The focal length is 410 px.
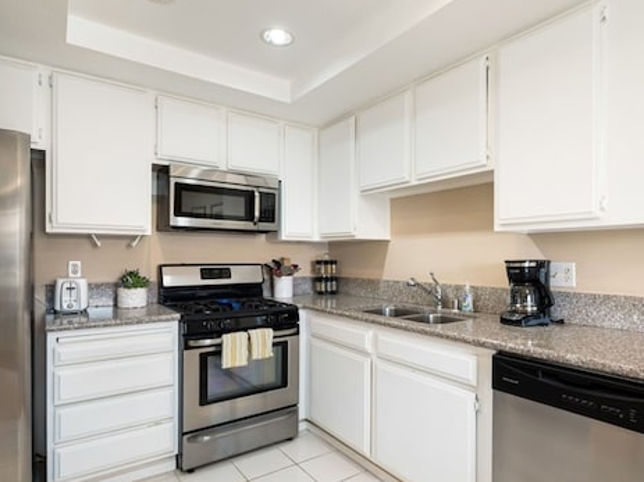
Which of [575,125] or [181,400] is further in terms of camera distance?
[181,400]

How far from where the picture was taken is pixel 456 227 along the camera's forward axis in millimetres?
2568

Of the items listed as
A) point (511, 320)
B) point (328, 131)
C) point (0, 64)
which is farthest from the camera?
point (328, 131)

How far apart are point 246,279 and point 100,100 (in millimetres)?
1501

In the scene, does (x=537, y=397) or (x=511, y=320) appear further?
(x=511, y=320)

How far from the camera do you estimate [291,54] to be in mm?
2461

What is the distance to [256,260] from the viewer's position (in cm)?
334

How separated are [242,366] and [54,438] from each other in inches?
37.7

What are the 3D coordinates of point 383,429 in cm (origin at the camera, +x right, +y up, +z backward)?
(33, -101, -215)

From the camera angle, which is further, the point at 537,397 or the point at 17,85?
the point at 17,85

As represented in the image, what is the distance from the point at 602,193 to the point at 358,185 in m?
1.60

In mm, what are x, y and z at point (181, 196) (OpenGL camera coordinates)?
(-899, 282, -2729)

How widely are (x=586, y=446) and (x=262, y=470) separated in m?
1.73

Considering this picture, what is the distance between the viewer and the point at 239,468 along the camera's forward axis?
7.76 ft

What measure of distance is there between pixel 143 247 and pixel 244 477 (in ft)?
5.29

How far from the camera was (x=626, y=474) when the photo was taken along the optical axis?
3.93 ft

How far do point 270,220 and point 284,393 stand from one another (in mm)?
1233

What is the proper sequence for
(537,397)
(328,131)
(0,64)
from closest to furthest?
(537,397) → (0,64) → (328,131)

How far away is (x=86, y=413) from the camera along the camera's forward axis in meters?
2.12

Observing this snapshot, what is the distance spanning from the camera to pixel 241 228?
2.97m

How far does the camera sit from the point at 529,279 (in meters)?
1.90

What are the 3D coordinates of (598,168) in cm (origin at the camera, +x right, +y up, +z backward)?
(110, 29, -160)

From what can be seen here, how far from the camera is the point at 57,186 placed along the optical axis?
237 cm
